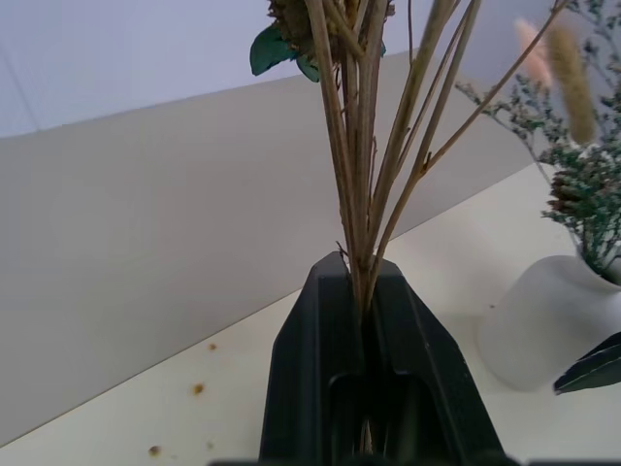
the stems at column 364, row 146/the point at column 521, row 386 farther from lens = The point at column 521, row 386
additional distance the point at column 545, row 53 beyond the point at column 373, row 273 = 11.1 centimeters
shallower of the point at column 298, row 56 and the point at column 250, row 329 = The point at column 298, row 56
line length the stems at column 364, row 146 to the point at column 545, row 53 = 17.3 centimeters
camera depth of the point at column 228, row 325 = 36.4 centimeters
